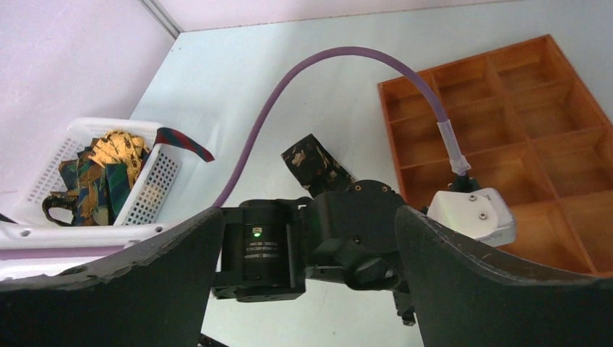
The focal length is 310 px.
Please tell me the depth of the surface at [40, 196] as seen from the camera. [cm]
Its depth is about 69.7 cm.
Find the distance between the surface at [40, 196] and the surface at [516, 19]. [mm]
Roughly 1040 mm.
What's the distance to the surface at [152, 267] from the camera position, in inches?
3.3 in or so.
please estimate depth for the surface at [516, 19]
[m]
I'd say 0.543 m.
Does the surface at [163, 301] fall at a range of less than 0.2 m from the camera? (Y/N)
Y
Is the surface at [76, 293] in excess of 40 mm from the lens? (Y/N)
Y
